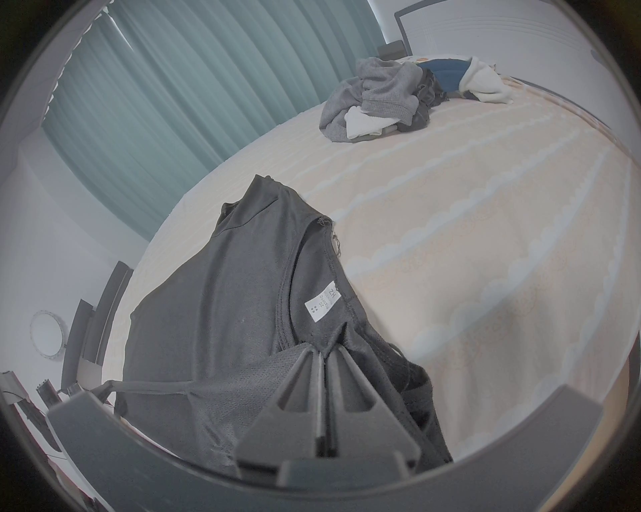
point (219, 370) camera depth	13.3 cm
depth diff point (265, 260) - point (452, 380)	12.1 cm
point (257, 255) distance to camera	20.6 cm
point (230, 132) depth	113.2 cm
